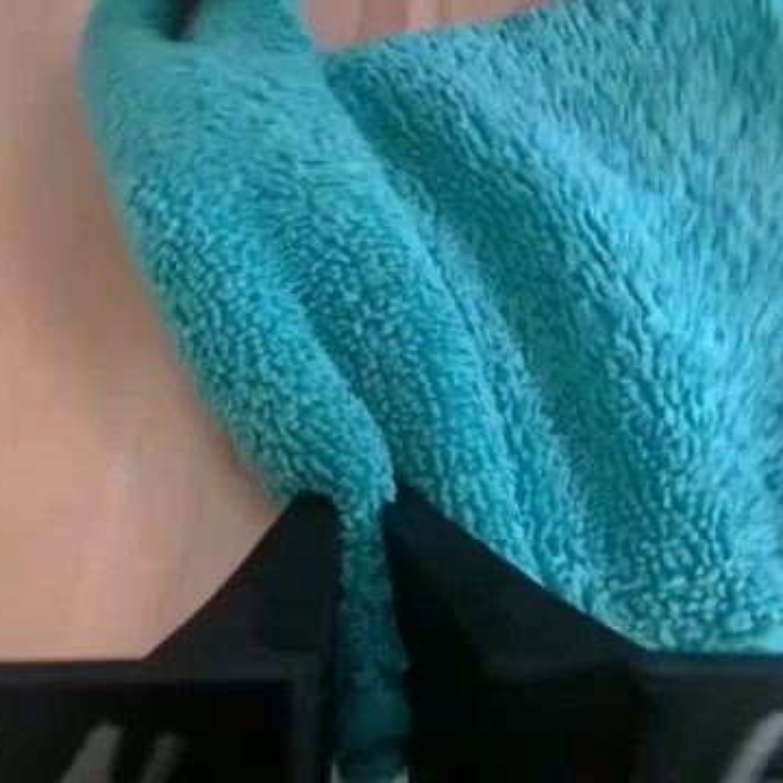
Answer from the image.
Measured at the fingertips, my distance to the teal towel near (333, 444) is 15 mm.
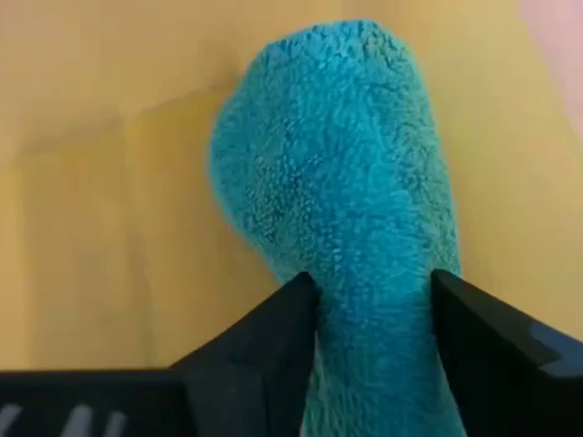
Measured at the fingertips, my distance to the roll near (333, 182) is 31 mm.
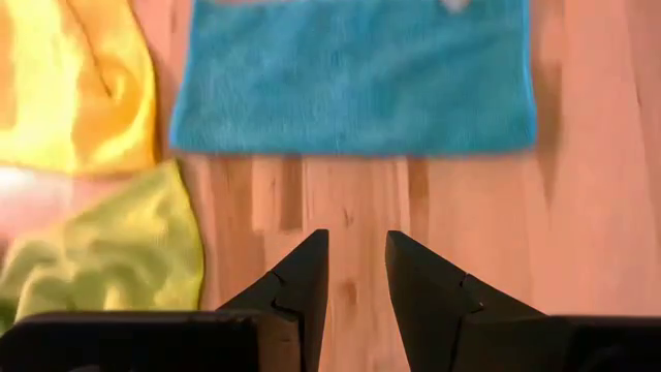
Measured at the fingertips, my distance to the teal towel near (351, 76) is 220 mm.
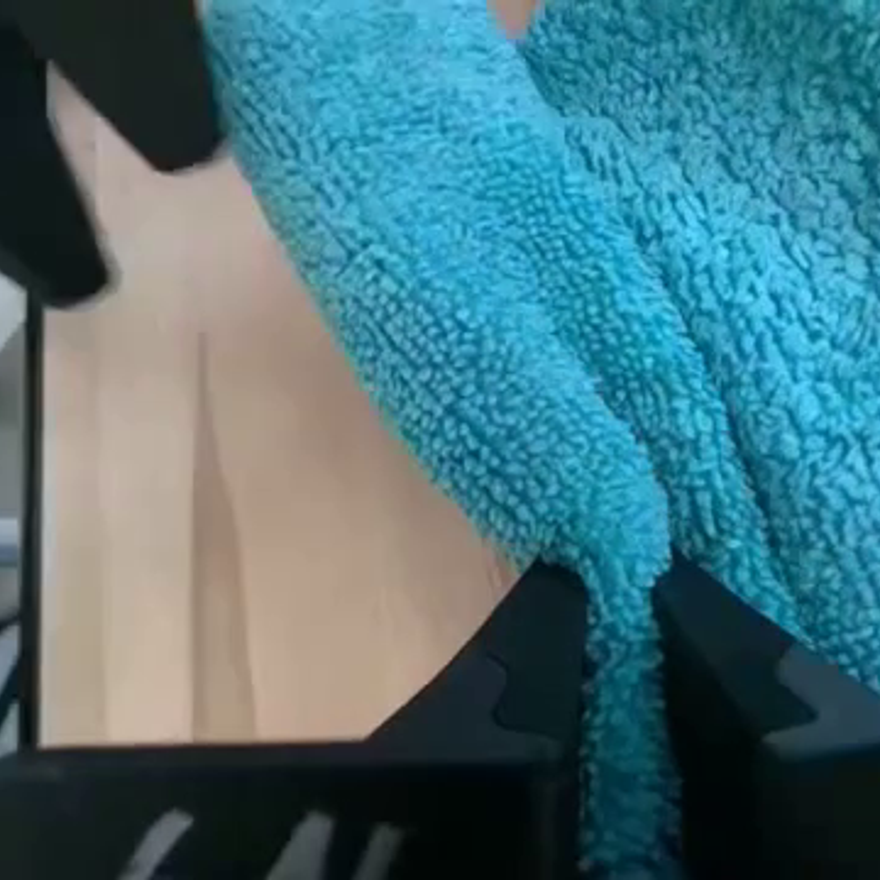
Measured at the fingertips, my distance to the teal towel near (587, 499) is 16 mm.
